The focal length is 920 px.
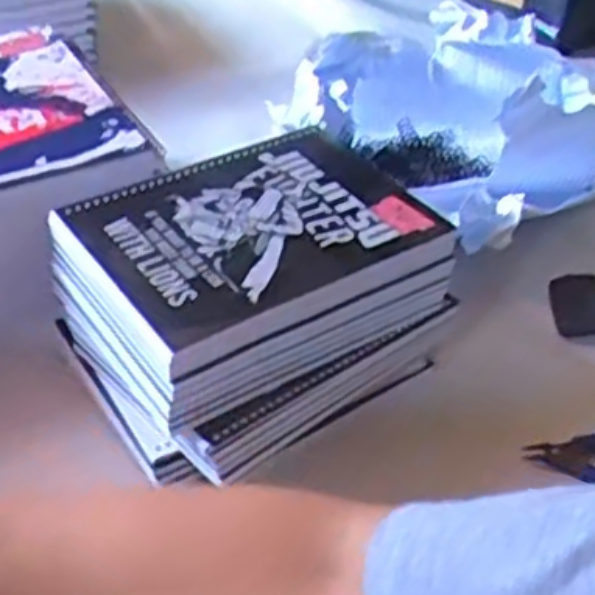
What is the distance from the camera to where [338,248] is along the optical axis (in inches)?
21.33

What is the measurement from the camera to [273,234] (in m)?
0.544

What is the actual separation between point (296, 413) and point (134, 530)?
7.33 inches

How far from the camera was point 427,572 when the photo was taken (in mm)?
300

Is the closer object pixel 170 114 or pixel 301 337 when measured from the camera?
pixel 301 337

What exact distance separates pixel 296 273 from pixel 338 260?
27 mm

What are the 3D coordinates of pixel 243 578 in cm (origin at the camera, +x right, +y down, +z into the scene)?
(-2.0, 10.6, 34.1)

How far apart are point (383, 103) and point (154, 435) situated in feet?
1.317

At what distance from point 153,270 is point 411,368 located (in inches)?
7.26

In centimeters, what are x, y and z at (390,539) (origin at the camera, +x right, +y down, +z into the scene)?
(3.3, 8.6, 32.3)

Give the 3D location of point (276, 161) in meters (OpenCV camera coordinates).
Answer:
(-0.014, -0.087, 0.598)

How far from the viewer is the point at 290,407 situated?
1.705ft

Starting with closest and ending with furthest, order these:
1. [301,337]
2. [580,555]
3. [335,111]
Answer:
[580,555] → [301,337] → [335,111]

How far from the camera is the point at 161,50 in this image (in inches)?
38.70

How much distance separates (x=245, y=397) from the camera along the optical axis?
501 millimetres

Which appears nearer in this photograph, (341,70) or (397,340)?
(397,340)

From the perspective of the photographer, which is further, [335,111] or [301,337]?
[335,111]

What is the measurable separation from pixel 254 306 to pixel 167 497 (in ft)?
0.549

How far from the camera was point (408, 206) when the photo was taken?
0.566m

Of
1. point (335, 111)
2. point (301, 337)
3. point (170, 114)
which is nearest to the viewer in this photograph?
point (301, 337)

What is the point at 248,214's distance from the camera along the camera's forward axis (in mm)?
557

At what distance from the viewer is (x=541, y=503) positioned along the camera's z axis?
30.1cm

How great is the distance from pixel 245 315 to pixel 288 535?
0.586 feet
